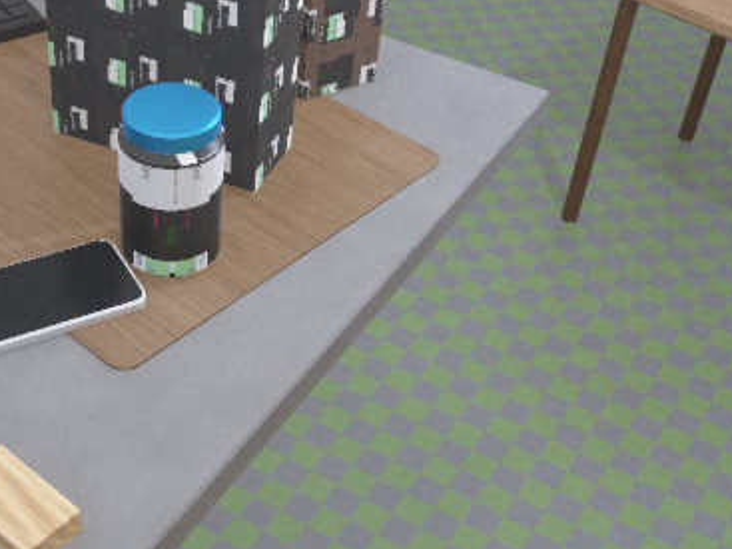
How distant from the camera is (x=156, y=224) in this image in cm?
72.9

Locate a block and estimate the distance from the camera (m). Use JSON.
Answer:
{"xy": [14, 510], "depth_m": 0.591}

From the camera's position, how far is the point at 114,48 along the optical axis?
807 millimetres

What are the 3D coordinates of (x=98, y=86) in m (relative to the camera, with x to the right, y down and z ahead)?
(-0.191, -0.135, 0.832)

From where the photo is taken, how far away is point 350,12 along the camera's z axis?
911 millimetres

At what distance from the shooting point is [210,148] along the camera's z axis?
2.338 feet

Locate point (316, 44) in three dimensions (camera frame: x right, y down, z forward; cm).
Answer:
(-3.8, -17.6, 91.1)

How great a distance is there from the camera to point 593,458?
5.664 feet

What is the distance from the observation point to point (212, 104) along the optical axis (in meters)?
0.718

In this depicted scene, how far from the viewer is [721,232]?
2157 mm

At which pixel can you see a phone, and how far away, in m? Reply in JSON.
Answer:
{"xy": [22, 304], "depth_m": 0.718}

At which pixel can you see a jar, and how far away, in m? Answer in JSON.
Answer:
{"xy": [170, 178], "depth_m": 0.706}

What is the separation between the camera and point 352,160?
2.902 feet
